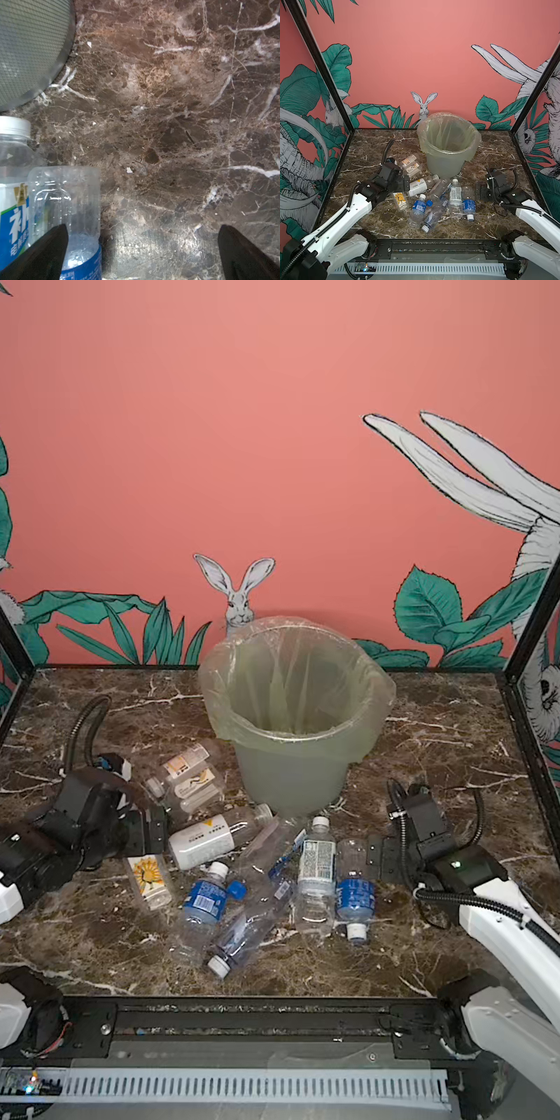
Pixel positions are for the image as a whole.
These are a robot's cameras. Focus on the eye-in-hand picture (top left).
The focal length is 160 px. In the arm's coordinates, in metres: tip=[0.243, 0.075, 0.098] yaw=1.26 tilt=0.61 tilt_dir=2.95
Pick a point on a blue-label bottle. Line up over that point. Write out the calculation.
Blue-label bottle: pixel (88, 269)
Spot straight below the gripper: (146, 203)
Error right in the image ≈ -0.046 m
Error up in the image ≈ -0.040 m
Image right, in the arm's axes = (cos(yaw), sin(yaw)) = (cos(1.26), sin(1.26)) = (0.306, 0.952)
Image up, in the arm's axes = (-sin(yaw), cos(yaw)) = (-0.952, 0.306)
Move = error right · image right + error up · image up = -0.046 · (0.306, 0.952) + (-0.040) · (-0.952, 0.306) = (0.024, -0.056) m
Goal = tip + move = (0.243, 0.075) + (0.024, -0.056) = (0.267, 0.019) m
Length of the move = √(0.024² + (-0.056)²) = 0.061 m
Already lined up (within 0.02 m)? 0.061 ≥ 0.02, so no
